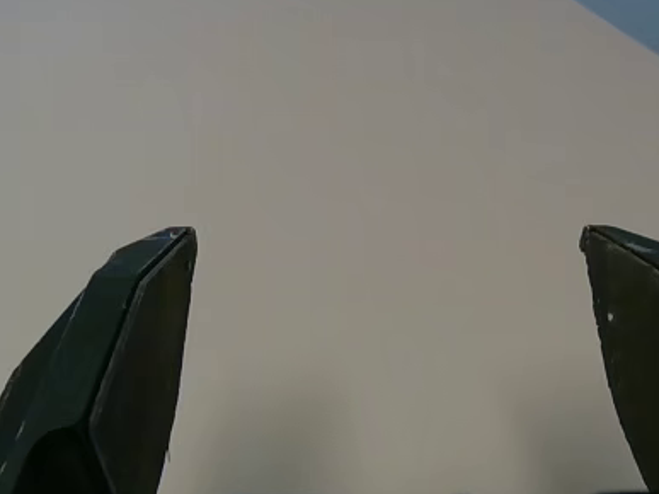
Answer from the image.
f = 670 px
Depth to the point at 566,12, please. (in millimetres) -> 391 mm.
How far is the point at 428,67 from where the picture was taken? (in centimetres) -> 32.4 cm.
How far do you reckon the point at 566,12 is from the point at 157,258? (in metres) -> 0.363 m.
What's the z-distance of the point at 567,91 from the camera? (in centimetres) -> 30.9 cm.
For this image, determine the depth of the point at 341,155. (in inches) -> 10.3 in.
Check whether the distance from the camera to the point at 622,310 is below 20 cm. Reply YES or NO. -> YES.
